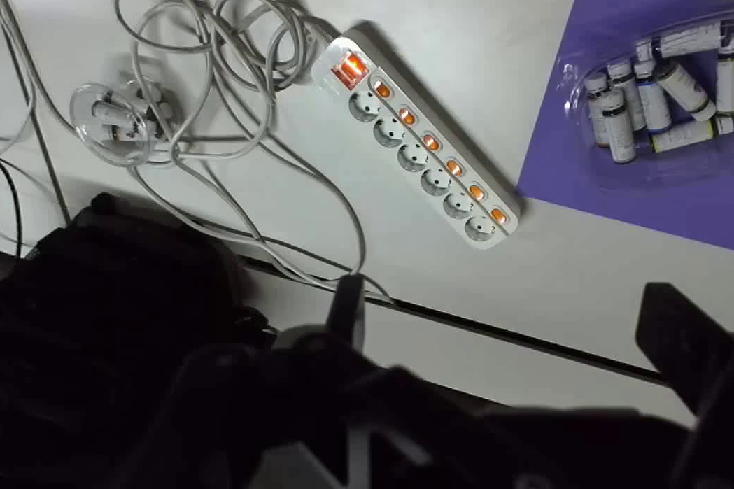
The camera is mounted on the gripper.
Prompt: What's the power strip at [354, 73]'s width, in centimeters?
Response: 8.5

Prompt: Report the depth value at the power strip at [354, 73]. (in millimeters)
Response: 586

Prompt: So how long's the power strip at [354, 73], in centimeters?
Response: 31.2

